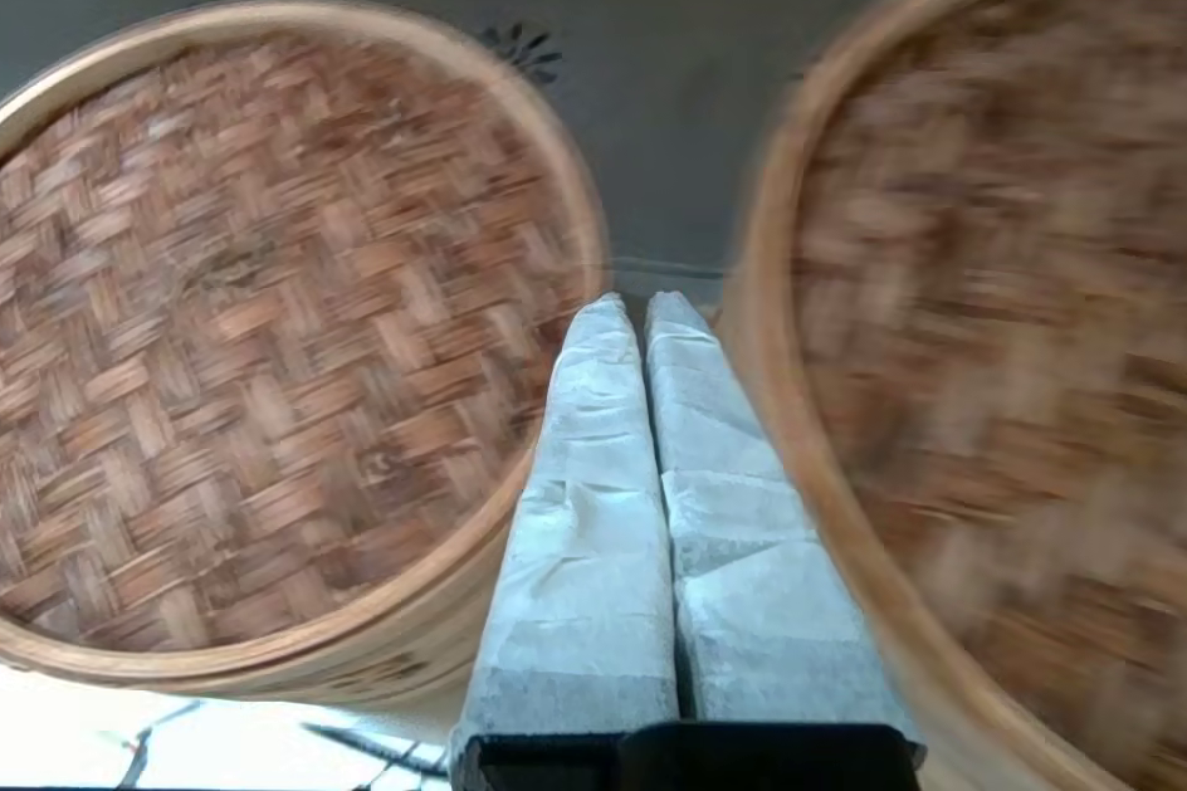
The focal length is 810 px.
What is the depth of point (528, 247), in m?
0.290
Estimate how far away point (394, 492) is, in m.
0.262
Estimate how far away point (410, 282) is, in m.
0.289
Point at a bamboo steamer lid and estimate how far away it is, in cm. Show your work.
Position in the image: (235, 271)
Endpoints: (91, 679), (332, 0)
Size in the image = √((332 − 91)² + (679 − 0)²) = 721 px
True size ≈ 28.0 cm
Depth = focal length × true size / size in the image = 810 × 28.0 / 721 = 31.5 cm
